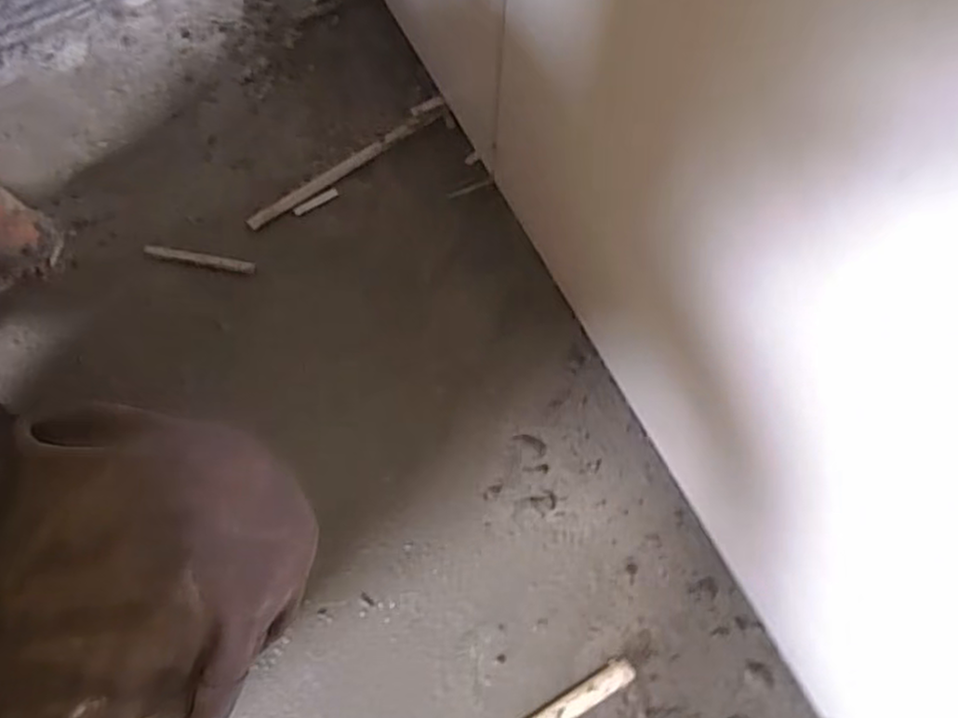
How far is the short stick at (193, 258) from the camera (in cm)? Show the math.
Opposite edges: (143, 250), (256, 270)
Real size ≈ 11.6 cm
Size in the image = √((256 - 143)² + (270 - 250)²) = 115 px
Focal length ≈ 730 px
Distance = focal length × real size / size in the image = 730 × 11.6 / 115 = 73.6 cm
